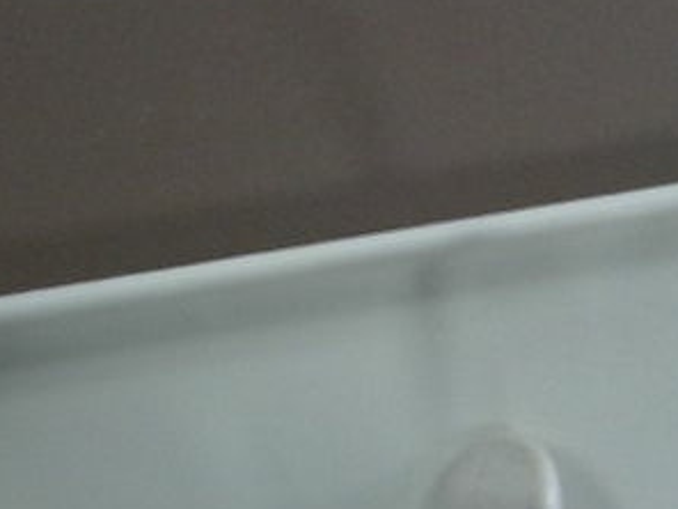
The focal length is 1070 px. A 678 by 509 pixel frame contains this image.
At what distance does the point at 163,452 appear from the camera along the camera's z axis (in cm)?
16.8

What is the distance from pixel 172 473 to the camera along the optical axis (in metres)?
0.168

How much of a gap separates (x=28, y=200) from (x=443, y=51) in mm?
68

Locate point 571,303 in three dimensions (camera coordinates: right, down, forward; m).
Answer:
(0.037, 0.008, 0.167)

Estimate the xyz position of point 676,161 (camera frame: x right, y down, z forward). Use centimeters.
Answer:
(5.4, -1.5, 16.6)

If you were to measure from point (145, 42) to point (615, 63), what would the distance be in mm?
73

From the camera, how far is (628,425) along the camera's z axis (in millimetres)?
167

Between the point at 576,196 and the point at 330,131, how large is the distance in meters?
0.040

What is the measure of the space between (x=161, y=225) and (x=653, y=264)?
0.078 m

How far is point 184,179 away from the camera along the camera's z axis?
16.6 cm

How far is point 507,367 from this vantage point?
167mm

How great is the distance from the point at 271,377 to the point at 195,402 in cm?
1.2

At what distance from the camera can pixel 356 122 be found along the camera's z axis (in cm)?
16.6

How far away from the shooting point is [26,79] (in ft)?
0.544

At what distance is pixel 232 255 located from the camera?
166 mm

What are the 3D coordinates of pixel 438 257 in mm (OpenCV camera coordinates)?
(16, 1, 166)

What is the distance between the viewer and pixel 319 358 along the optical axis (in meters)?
0.167
